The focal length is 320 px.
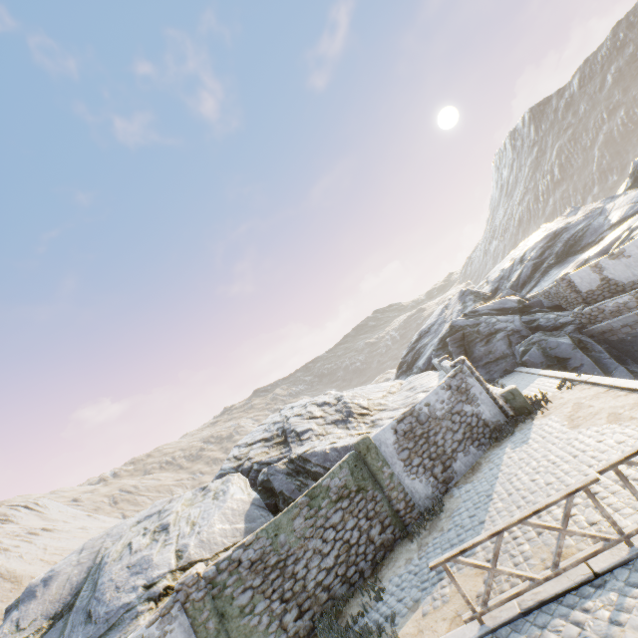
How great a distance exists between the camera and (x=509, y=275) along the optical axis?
31.1m

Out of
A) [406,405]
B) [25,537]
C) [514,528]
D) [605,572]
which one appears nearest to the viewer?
[605,572]

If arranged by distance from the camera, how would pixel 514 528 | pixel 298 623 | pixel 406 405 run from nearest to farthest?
pixel 514 528
pixel 298 623
pixel 406 405

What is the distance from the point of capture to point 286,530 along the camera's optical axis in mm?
9625

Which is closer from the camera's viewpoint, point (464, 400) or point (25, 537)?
point (464, 400)

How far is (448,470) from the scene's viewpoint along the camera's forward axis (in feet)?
38.2

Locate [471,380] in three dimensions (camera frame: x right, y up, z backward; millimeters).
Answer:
(6452, -2602, -13539)

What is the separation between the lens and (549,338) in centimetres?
1891

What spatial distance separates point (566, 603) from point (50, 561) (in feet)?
131

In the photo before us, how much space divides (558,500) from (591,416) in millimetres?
5921

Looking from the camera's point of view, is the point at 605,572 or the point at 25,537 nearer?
the point at 605,572

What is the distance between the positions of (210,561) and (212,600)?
77.9 inches

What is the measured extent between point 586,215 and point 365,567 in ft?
112

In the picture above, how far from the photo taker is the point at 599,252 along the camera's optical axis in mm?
22406

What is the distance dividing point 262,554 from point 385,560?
3.78 m

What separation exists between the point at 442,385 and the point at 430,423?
68.0 inches

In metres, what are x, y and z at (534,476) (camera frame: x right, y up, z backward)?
(6.05, -4.40, -8.94)

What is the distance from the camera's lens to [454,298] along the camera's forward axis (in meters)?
32.1

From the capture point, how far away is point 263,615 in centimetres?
866

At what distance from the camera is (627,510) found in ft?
20.0

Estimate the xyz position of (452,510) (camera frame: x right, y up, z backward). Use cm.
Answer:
(417, -601, -998)

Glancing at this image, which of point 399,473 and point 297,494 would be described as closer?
point 399,473

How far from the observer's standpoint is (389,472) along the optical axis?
10953 mm
